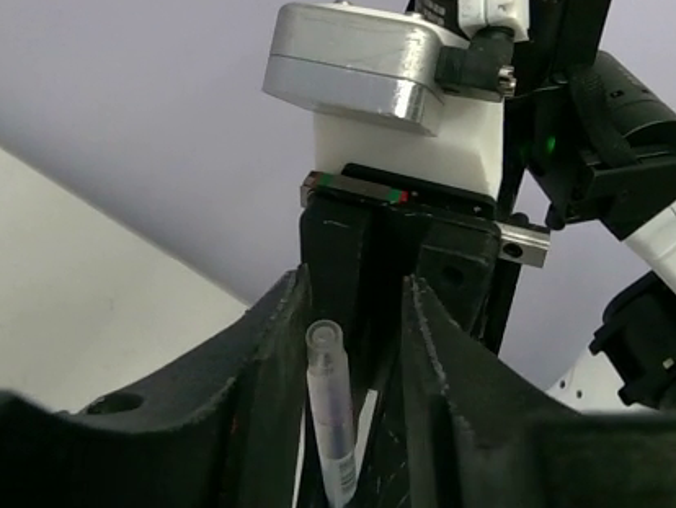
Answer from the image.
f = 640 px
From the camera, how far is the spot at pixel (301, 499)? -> 0.204 metres
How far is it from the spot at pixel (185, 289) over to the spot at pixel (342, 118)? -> 0.643 metres
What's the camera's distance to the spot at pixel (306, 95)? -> 0.156 metres
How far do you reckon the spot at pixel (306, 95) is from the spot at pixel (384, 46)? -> 0.023 metres
